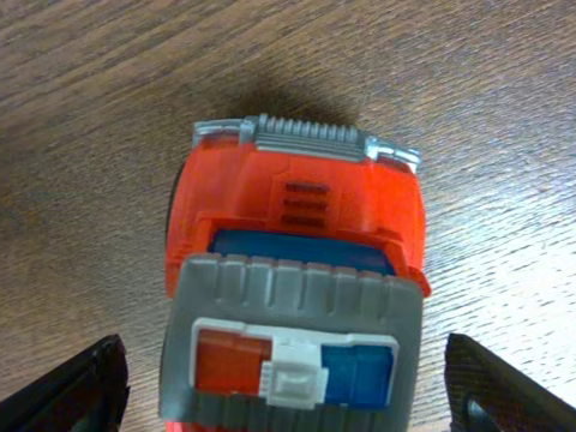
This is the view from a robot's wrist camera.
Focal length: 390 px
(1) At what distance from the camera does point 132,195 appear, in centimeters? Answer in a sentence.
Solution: The scene depth at point 132,195 is 12.1 cm.
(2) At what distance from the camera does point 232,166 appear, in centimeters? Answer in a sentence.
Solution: The scene depth at point 232,166 is 7.7 cm.
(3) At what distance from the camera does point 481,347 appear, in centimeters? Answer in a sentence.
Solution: The scene depth at point 481,347 is 8.5 cm.
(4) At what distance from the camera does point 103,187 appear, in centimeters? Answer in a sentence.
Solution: The scene depth at point 103,187 is 12.0 cm.
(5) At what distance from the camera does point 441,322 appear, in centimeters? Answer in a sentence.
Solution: The scene depth at point 441,322 is 13.3 cm.
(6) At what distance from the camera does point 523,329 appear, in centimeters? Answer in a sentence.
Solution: The scene depth at point 523,329 is 13.4 cm.
